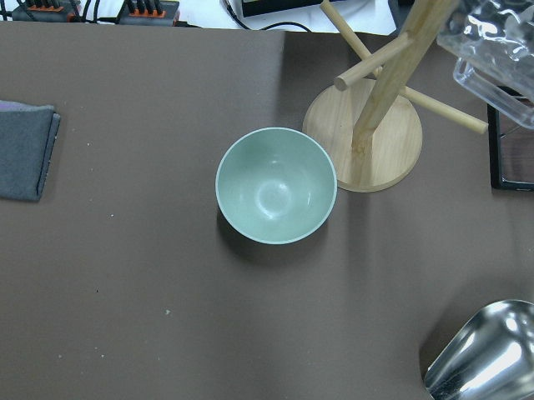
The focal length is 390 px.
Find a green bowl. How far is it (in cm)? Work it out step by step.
Position in the image: (277, 184)
Edge pixels: (214, 185), (337, 185)
Apparent size = 337 - 214 = 123 px
Real size ≈ 13.4 cm
Distance = focal length · real size / apparent size = 390 · 13.4 / 123 = 42.5 cm
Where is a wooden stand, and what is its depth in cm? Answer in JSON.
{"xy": [367, 142], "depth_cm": 47.9}
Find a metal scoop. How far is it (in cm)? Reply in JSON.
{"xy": [483, 354], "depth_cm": 41.4}
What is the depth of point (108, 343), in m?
0.445
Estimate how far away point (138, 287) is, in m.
0.458
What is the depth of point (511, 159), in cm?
47.3
